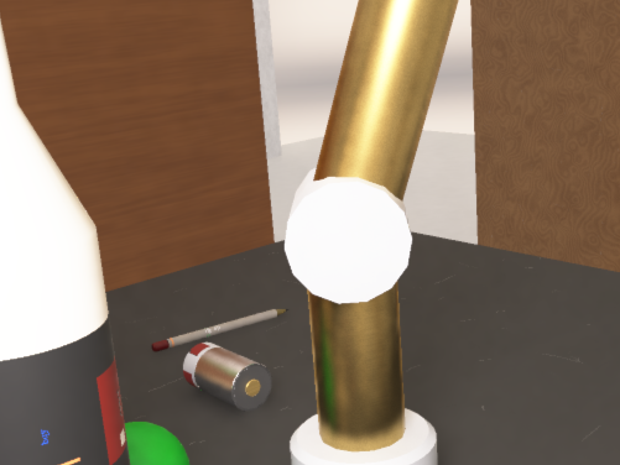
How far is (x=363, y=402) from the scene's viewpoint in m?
0.496

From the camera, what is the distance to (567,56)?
1.514 metres

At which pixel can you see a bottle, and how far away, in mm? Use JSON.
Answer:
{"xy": [9, 329], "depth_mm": 350}

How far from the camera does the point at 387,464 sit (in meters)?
0.491

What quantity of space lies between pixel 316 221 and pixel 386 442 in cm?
12.9

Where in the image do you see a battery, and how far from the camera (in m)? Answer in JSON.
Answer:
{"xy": [228, 376], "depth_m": 0.637}

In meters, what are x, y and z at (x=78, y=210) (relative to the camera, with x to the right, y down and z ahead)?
(-0.089, -0.008, 0.374)

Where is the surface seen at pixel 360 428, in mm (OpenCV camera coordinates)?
(26, 102, 500)

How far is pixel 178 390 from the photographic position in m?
0.689

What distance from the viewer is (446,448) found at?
0.572 metres

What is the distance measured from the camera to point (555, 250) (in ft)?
5.295

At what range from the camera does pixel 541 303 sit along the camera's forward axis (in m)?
0.805

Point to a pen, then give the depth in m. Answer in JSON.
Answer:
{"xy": [215, 329], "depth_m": 0.790}

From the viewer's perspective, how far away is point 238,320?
2.631 ft

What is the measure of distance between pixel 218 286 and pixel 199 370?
265 mm
